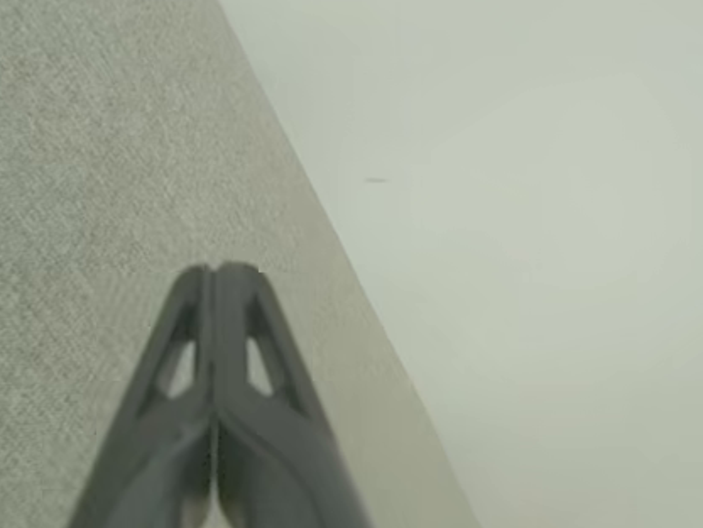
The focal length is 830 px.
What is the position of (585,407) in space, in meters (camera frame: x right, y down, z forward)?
(0.211, 0.133, 0.796)

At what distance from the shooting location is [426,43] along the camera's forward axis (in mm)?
636

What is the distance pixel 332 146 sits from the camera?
26.51 inches

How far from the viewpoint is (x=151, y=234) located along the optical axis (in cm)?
27.7

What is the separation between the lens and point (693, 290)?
0.738m

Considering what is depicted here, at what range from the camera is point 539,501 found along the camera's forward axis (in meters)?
0.851

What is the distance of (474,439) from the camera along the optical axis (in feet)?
2.680

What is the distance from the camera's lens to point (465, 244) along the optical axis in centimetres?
71.6

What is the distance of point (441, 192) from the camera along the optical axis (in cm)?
69.3

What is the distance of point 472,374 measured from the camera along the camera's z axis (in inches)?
30.70
